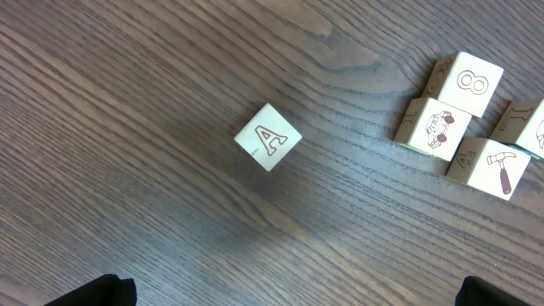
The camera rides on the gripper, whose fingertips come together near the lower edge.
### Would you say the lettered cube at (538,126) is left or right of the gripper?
Confirmed: right.

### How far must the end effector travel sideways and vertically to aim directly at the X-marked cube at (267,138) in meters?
Jog 0.009 metres left and 0.009 metres up.

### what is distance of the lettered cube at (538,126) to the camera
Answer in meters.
Somewhere near 0.194 metres.

